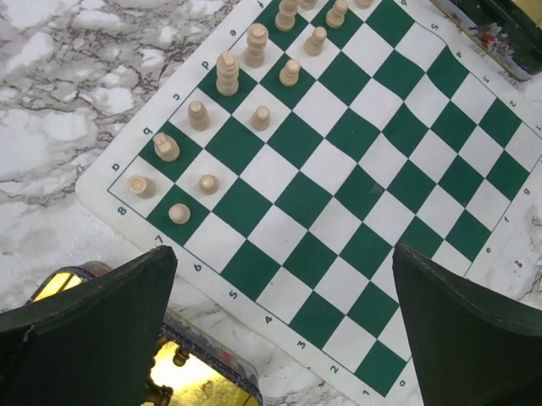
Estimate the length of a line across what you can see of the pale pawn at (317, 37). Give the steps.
Physical size: about 2.5 cm
Endpoints: (309, 54), (323, 27)
Size in pixels = sqrt((323 - 309)^2 + (54 - 27)^2) = 30 px
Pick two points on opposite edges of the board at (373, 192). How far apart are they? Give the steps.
Physical size: about 32.1 cm
Endpoints: (188, 59), (476, 267)
Size in pixels = sqrt((476 - 188)^2 + (267 - 59)^2) = 355 px
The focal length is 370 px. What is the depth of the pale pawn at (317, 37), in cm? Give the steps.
Distance from the camera = focal length * physical size / size in pixels = 370 * 2.5 / 30 = 30.8 cm
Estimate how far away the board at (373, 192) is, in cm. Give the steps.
Distance from the camera = focal length * physical size / size in pixels = 370 * 32.1 / 355 = 33.5 cm
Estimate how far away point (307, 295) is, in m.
0.315
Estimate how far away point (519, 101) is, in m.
0.366
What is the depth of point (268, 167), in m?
0.314
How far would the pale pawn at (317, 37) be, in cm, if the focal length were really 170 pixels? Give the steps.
Distance from the camera = focal length * physical size / size in pixels = 170 * 2.5 / 30 = 14.2 cm
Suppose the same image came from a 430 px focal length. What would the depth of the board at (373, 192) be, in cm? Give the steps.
Distance from the camera = focal length * physical size / size in pixels = 430 * 32.1 / 355 = 38.9 cm
